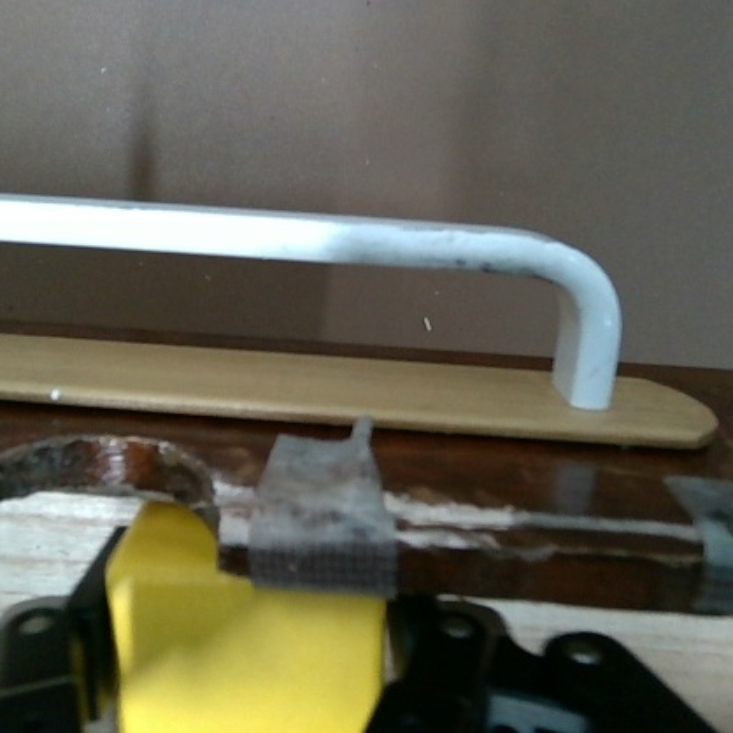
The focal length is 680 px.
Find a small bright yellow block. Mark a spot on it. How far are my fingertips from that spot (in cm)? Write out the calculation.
Where the fingertips would meet: pixel (270, 565), depth: about 16.4 cm
Small bright yellow block: pixel (227, 656), depth: about 12.2 cm
Ahead = object depth - fingertip depth = 12.2 - 16.4 = -4.2 cm
Right of the fingertips: about -0.5 cm
Down from the fingertips: about 0.2 cm
Distance = sqrt(ahead^2 + right^2 + down^2) = sqrt((-4.2)^2 + (-0.5)^2 + 0.2^2) = 4.2 cm
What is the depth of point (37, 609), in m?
0.119
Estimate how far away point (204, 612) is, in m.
0.121
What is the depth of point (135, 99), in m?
0.255
